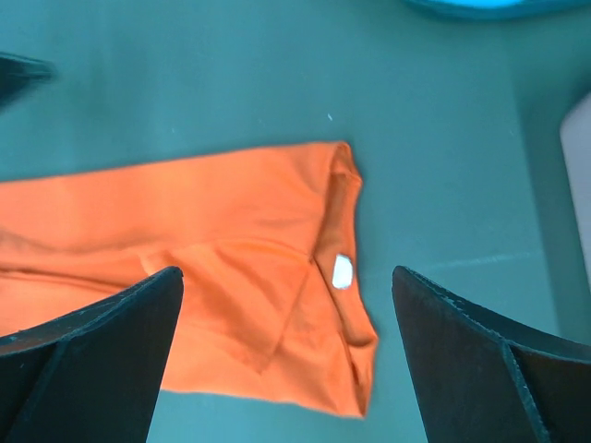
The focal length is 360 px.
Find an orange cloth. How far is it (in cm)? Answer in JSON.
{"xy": [253, 223], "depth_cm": 33.3}
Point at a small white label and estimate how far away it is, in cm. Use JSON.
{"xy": [343, 267], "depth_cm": 31.7}
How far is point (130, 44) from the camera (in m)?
0.389
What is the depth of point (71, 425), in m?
0.074
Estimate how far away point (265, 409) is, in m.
0.344
